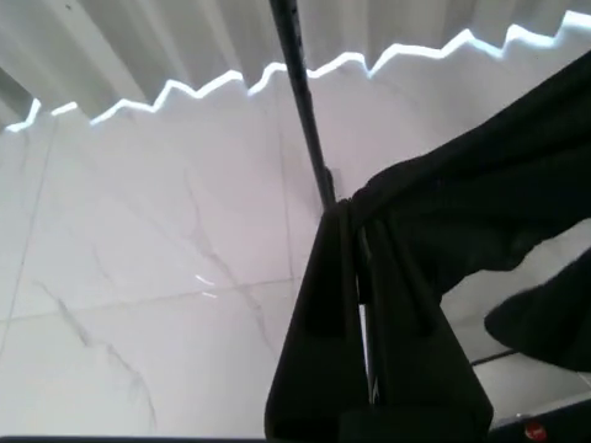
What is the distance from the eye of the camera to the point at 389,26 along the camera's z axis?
123.7cm

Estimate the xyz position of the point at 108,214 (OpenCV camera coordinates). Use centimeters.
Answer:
(-53.6, -1.9, 118.3)

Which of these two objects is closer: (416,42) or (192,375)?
(192,375)

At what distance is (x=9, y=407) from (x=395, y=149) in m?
1.202

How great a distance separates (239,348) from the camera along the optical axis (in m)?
0.987

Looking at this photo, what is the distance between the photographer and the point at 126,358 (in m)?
1.003

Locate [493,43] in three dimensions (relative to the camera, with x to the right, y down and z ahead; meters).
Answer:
(0.635, -0.572, 1.241)

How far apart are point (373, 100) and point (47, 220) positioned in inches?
40.92

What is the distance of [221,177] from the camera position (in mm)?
1196

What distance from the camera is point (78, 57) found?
1.201m

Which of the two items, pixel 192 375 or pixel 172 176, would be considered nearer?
pixel 192 375

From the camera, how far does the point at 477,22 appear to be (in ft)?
3.960

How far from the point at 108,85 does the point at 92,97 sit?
0.065 m

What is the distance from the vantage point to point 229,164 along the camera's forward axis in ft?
3.978

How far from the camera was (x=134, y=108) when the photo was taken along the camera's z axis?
4.348 ft

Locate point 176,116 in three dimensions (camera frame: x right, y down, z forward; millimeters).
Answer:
(-376, -336, 1297)

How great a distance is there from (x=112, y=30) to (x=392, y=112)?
33.02 inches

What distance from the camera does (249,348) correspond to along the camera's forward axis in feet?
3.230

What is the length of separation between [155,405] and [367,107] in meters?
1.008

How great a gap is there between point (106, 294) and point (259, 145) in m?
0.597

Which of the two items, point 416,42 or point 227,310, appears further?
point 416,42
